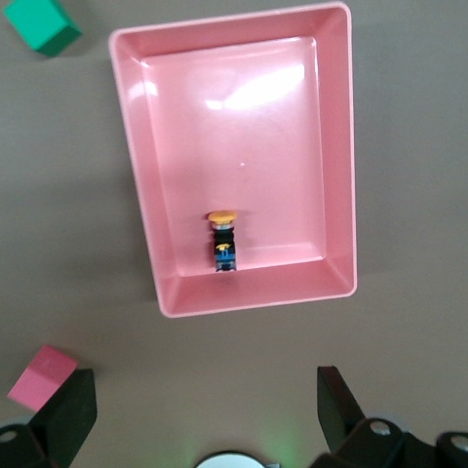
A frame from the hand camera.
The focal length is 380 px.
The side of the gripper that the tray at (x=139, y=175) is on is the left.
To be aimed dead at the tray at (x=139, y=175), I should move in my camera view up.
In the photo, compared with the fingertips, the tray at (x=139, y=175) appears higher.
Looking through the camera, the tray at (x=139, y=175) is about 417 mm away.
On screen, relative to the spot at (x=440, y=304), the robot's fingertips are lower.
